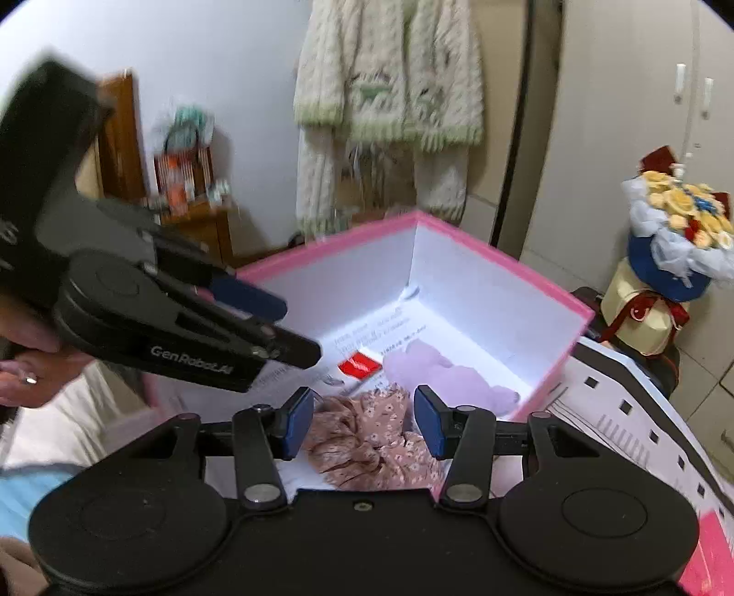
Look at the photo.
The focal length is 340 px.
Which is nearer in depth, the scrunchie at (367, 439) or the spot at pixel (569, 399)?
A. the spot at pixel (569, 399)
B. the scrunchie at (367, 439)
B
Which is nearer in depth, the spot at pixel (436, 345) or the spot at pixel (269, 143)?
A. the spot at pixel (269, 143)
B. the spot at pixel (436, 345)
B
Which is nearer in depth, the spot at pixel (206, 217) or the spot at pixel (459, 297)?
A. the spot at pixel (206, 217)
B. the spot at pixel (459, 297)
B
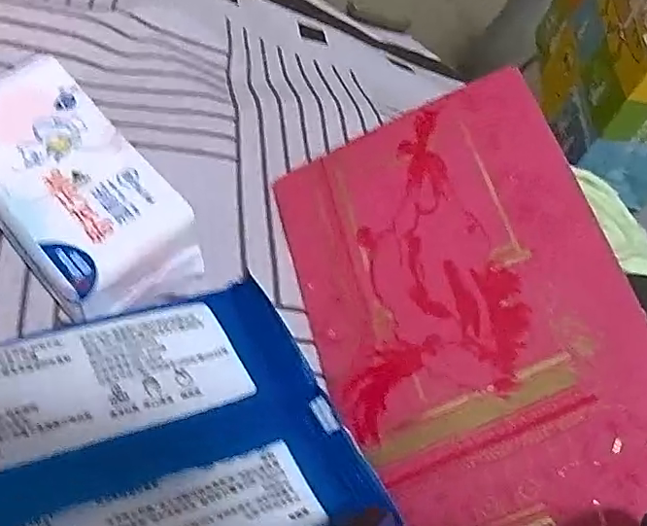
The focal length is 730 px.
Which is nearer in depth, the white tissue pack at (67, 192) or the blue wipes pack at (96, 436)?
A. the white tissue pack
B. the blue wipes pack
B
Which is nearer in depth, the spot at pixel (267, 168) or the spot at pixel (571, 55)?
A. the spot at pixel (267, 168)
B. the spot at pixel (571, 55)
A
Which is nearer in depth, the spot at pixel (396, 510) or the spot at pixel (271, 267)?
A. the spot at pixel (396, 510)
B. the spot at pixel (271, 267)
A
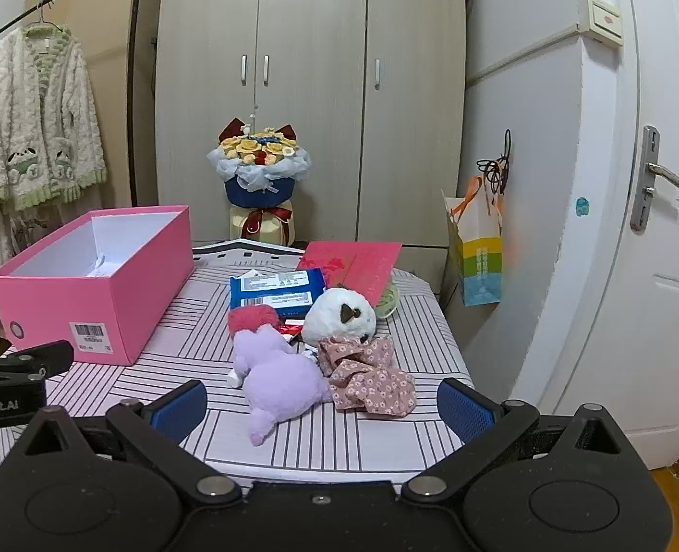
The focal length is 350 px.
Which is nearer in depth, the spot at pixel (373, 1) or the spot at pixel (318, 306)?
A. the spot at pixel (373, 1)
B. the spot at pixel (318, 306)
B
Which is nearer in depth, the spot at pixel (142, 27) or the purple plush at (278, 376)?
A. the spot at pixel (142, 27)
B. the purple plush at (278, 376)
B
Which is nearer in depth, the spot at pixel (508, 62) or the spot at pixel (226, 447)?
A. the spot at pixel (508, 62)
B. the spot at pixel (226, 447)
B
